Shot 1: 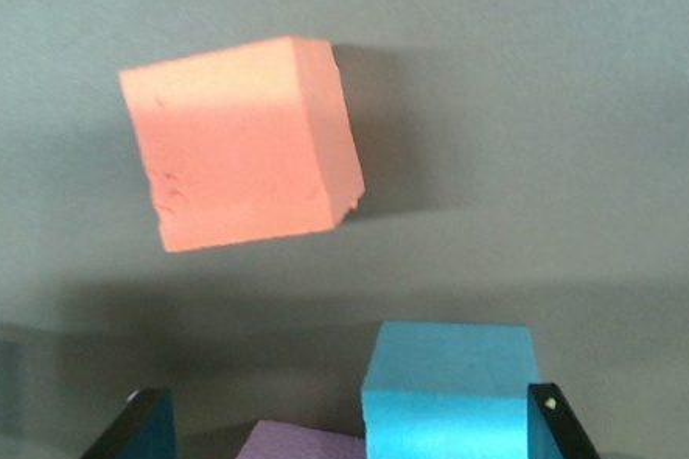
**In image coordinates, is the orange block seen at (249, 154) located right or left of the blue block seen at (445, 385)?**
left

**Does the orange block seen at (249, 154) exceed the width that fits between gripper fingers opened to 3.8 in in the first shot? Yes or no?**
no

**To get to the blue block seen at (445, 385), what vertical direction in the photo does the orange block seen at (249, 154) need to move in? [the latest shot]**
down

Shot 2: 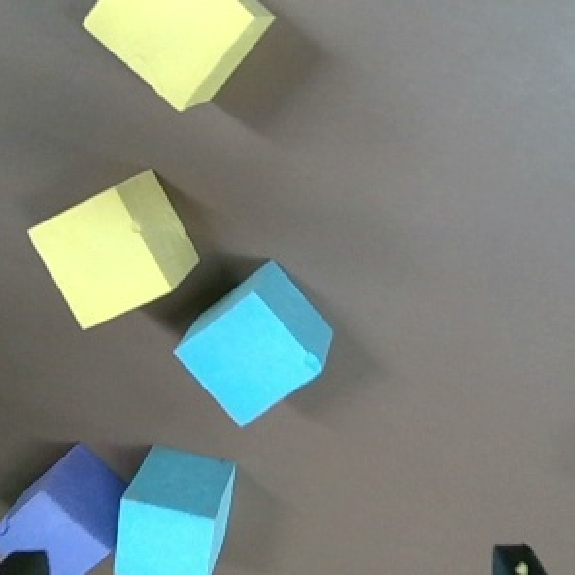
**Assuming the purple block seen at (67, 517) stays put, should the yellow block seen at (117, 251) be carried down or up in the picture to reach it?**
down

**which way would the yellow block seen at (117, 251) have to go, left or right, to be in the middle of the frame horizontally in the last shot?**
right

